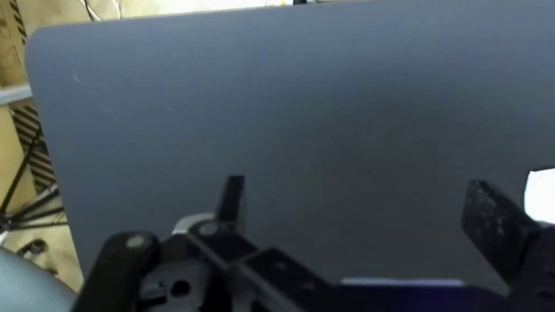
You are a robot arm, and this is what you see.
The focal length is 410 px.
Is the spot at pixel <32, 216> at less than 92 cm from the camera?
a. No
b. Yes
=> a
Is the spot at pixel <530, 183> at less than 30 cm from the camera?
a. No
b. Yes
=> a
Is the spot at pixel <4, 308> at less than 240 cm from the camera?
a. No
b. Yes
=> b
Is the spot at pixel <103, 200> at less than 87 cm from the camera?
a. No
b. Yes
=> b
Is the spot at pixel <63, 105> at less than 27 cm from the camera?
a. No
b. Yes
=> a
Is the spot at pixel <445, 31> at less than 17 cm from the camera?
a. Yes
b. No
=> b
